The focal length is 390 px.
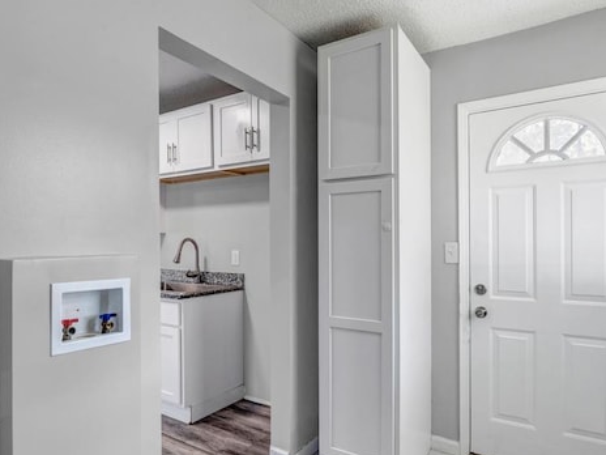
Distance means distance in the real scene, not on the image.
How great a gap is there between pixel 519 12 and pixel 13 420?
2.73m

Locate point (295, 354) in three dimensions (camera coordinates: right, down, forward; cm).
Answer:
(-4, 76, 228)

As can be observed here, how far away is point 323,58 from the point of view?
2224 mm

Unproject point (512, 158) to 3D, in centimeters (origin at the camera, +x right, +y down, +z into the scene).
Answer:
(123, -40, 227)

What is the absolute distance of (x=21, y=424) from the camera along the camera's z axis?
105cm

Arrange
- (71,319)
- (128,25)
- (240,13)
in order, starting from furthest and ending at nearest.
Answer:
(240,13), (128,25), (71,319)

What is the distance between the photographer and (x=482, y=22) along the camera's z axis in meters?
2.21

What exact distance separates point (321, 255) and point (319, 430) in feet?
3.42

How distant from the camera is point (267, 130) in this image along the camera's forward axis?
2811mm

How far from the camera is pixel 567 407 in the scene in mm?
2046

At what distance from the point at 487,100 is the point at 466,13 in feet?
1.62

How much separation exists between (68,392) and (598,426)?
8.07 feet

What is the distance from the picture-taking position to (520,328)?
219 centimetres

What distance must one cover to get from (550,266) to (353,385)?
1.28 meters

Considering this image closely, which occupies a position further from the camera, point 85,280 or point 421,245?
point 421,245

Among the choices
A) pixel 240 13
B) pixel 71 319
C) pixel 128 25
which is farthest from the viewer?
pixel 240 13

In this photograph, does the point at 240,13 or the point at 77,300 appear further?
the point at 240,13

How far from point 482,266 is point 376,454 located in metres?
1.23

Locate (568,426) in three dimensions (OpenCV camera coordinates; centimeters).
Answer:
(146, 109, 204)

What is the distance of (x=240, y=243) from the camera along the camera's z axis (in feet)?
10.9

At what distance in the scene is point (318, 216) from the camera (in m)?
2.43

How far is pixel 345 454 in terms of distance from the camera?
6.76 feet

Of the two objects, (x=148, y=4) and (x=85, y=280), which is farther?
(x=148, y=4)
